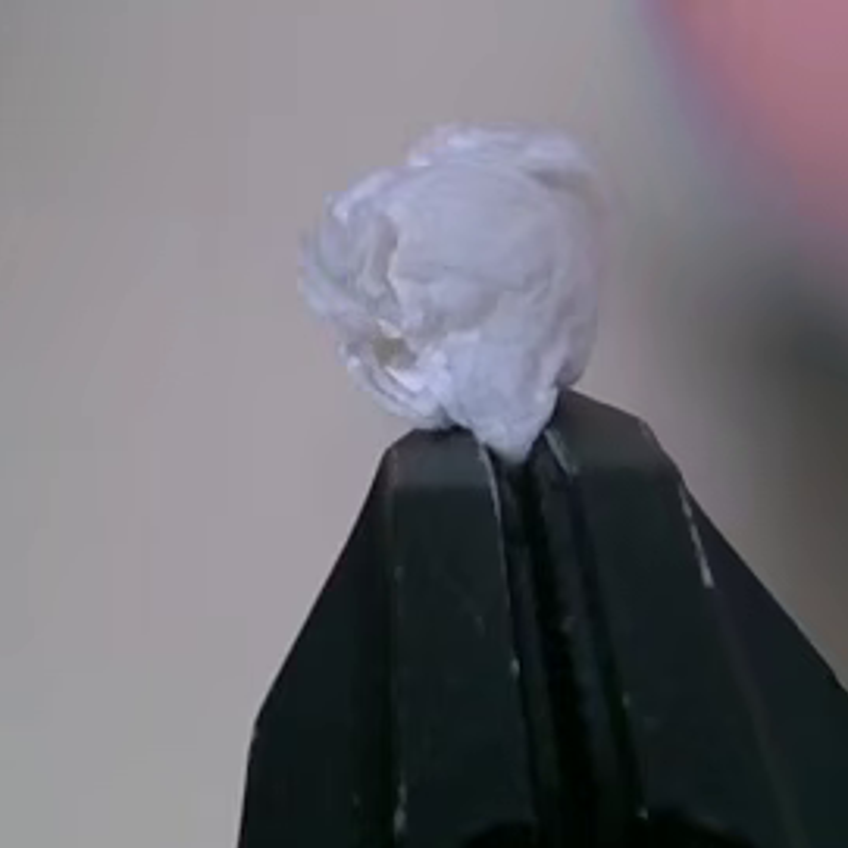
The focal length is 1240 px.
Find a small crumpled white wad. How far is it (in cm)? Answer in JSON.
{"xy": [461, 276], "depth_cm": 9.2}
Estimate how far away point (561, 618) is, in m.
0.070
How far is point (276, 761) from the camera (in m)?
0.064
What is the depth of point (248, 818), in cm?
6.1
